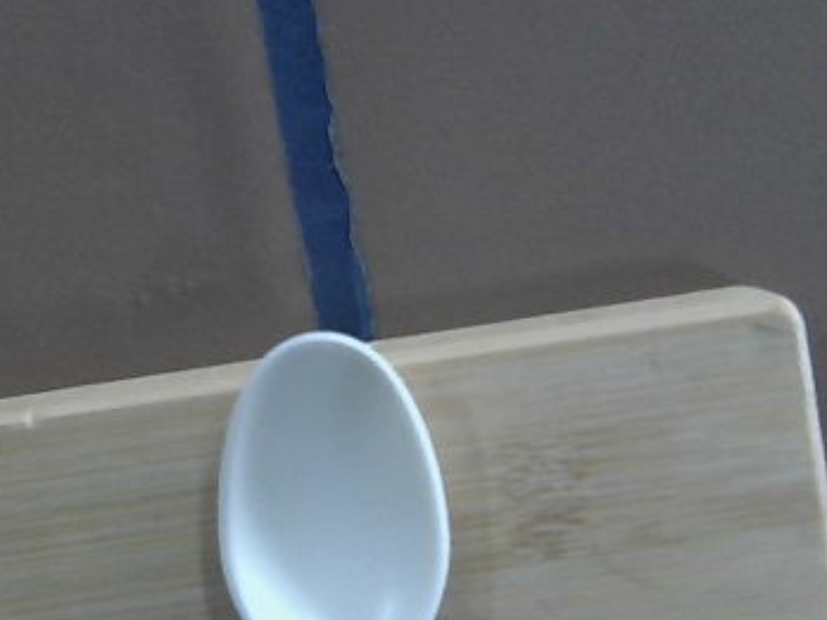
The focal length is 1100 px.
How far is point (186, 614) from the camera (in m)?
0.170
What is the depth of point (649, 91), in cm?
18.2
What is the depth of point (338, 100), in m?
0.184
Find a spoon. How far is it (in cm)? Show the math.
Pixel: (336, 511)
Edge pixels: (222, 558), (447, 558)
Size in pixels = 447 - 222 = 225 px
True size ≈ 3.3 cm
Distance from the camera = focal length × true size / size in pixels = 1100 × 3.3 / 225 = 16.1 cm
